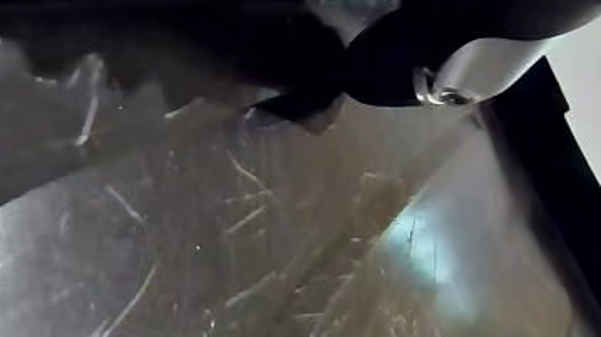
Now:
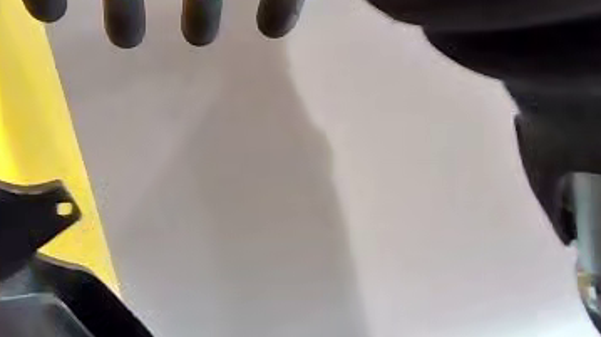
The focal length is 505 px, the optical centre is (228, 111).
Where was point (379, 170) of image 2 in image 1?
hidden
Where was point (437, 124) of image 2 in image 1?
hidden
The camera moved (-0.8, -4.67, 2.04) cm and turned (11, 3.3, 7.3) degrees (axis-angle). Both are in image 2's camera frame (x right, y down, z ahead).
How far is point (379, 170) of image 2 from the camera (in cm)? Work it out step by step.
In image 1: hidden, so can't triangulate
Depth: about 70.0 cm
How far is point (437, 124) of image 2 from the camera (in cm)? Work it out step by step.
In image 1: hidden, so can't triangulate
Depth: about 71.3 cm
